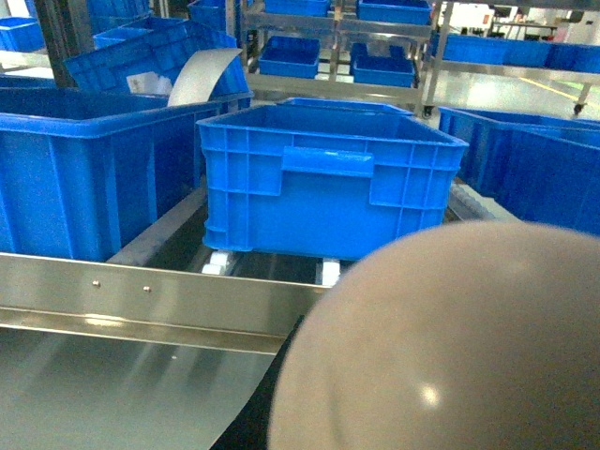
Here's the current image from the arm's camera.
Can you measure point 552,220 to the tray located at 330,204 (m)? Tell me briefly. distance from point 552,220 to the tray located at 330,204 is roughly 0.422 m
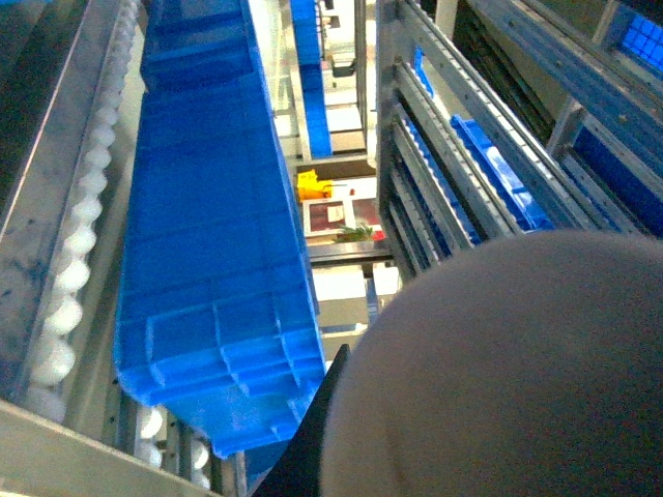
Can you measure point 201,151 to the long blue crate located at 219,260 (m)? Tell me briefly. distance from point 201,151 to the long blue crate located at 219,260 is roughly 0.173 m
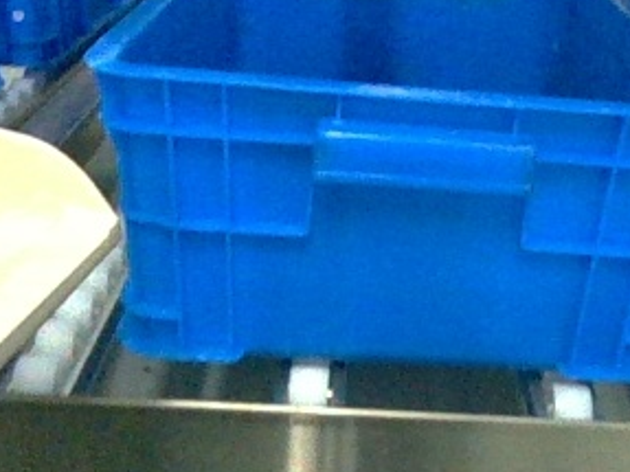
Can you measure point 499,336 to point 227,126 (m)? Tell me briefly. distance from point 499,336 to point 227,126 is roughly 0.187 m
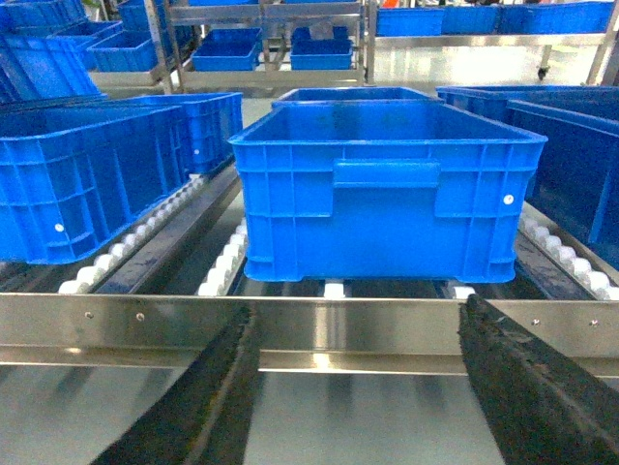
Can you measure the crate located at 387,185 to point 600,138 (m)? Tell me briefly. distance from the crate located at 387,185 to point 600,138 is roughly 0.335 m
